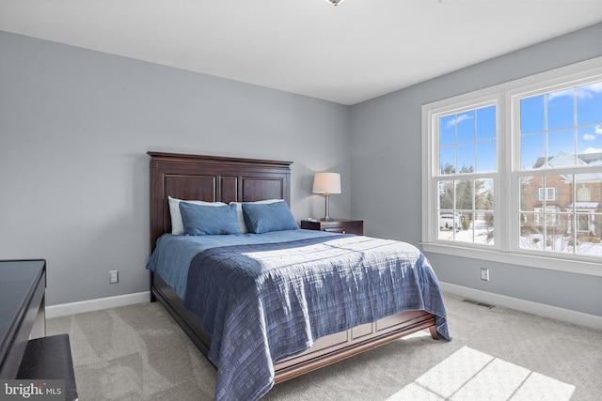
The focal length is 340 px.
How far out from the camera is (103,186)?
3.29 m

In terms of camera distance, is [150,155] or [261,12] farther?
[150,155]

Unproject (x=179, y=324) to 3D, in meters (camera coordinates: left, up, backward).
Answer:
(0.99, -1.00, -2.72)

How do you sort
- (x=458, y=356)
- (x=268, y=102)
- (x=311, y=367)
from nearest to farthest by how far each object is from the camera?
1. (x=311, y=367)
2. (x=458, y=356)
3. (x=268, y=102)

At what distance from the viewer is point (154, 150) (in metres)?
3.55

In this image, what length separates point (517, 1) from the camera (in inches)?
95.6

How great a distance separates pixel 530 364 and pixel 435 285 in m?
0.73

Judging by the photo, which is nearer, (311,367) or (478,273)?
(311,367)

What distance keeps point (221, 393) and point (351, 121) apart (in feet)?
14.1

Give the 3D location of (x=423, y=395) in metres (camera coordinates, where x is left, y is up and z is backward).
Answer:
(-0.68, -1.08, -1.86)

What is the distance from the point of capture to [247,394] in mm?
1666

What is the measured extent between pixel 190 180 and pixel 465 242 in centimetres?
312

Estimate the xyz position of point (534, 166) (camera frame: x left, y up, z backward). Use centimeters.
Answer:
(-224, 32, -322)

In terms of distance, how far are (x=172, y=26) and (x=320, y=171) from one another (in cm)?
267

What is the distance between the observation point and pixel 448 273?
3885mm

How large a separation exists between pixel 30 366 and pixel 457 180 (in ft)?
12.8

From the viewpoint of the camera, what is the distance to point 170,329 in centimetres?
277

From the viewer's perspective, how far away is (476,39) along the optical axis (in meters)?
3.01

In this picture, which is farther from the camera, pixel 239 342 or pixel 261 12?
pixel 261 12

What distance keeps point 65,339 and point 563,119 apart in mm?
3973

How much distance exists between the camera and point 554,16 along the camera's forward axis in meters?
2.63

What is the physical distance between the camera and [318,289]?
6.43 feet

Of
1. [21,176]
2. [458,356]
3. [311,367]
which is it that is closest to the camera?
[311,367]
